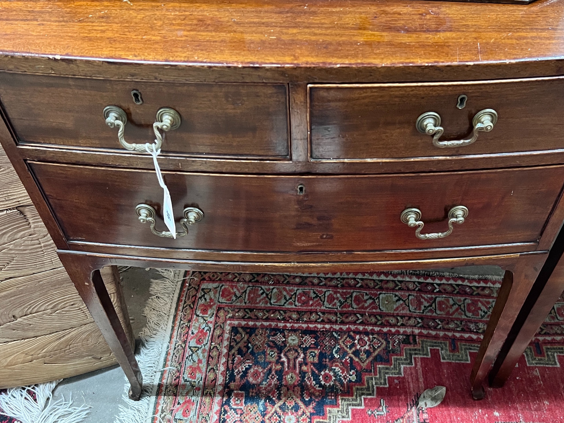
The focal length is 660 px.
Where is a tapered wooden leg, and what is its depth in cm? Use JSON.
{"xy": [105, 315], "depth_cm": 105.1}
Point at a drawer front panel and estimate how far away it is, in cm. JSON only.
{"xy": [305, 209], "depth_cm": 84.7}
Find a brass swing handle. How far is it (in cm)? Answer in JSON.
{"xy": [437, 130], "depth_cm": 74.2}
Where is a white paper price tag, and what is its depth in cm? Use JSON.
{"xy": [165, 192], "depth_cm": 81.2}
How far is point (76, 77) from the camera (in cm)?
72.2
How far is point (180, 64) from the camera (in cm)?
69.7
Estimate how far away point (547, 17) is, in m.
0.77
